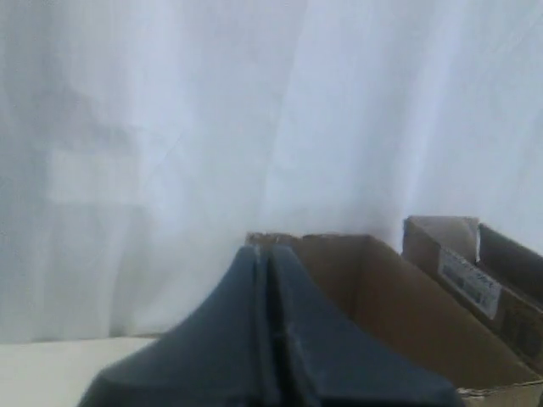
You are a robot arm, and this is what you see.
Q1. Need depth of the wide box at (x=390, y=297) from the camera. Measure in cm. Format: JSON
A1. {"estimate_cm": 58.0}

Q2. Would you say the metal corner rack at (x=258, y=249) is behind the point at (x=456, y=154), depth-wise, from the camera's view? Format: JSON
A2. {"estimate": null}

